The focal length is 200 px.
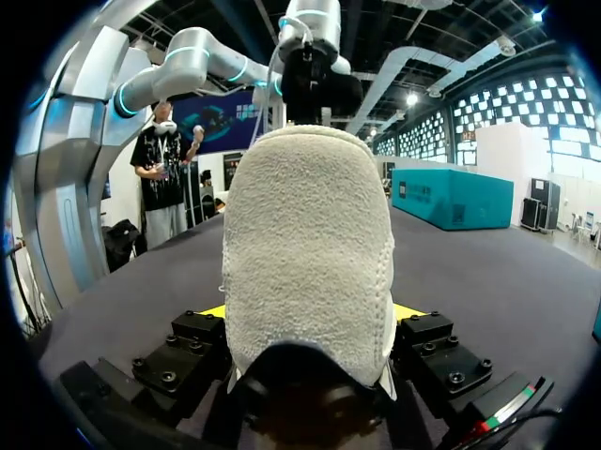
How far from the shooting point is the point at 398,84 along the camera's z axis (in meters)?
4.717

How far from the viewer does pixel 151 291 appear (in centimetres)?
17.3

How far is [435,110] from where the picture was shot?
5008 mm

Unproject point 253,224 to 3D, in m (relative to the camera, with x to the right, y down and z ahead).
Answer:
(-0.019, -0.002, 0.061)

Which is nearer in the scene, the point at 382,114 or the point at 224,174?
the point at 224,174

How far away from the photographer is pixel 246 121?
5.326 ft

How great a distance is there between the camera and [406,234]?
365mm

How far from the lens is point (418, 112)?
545.0 cm

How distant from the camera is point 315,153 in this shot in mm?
59

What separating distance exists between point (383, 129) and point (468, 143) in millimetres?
3260

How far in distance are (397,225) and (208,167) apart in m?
4.040

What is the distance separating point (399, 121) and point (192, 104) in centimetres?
716.1

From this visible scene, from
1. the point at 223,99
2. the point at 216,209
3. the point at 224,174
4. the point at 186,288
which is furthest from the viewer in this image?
the point at 224,174

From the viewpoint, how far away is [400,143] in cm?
640.5

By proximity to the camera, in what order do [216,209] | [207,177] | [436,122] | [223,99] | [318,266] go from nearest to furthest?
[318,266], [223,99], [207,177], [216,209], [436,122]

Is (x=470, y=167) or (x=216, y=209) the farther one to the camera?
(x=470, y=167)

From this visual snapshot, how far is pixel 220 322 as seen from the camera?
0.078m

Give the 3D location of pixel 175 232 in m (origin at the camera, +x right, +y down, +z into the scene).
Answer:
(-1.063, 0.019, 1.255)

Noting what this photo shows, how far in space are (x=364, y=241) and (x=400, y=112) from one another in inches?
306.74

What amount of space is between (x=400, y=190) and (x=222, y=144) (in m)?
1.684

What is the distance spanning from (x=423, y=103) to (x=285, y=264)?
7747 millimetres

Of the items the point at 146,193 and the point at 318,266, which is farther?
the point at 146,193

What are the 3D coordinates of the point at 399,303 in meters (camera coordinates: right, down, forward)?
(0.081, 0.069, 0.165)
